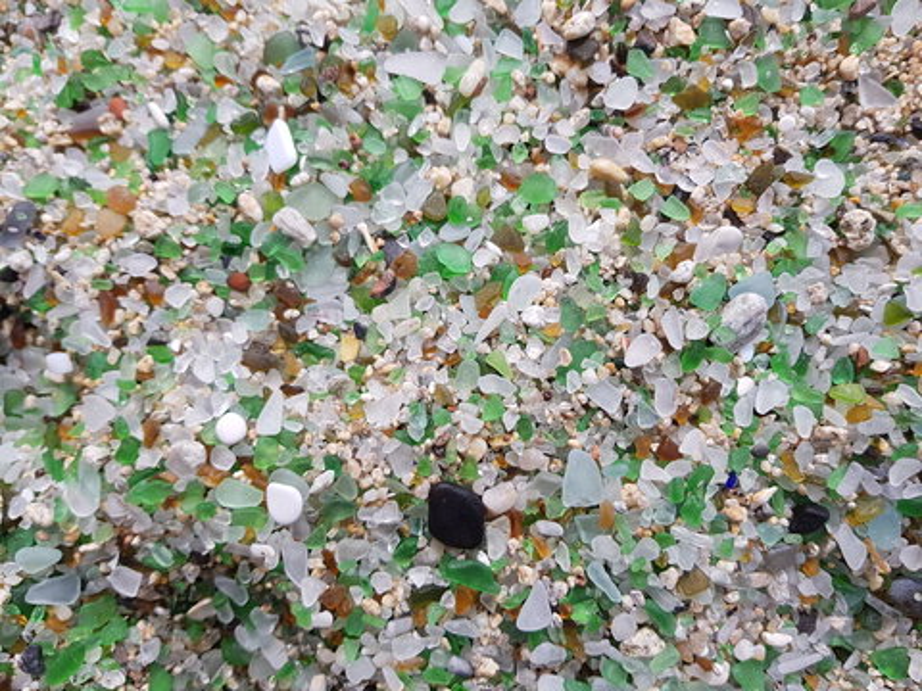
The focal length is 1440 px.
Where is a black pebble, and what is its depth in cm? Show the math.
Position in the image: (456, 515)
Opposite edges: (436, 484), (473, 548)
Span in pixels = sqrt((473 - 436)**2 + (548 - 484)**2) = 74 px
True span ~ 2.1 cm
Distance from the camera = focal length * true span / span in pixels = 1440 * 2.1 / 74 = 40.9 cm
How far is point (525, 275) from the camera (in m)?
0.42
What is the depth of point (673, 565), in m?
0.42
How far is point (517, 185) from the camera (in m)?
0.43
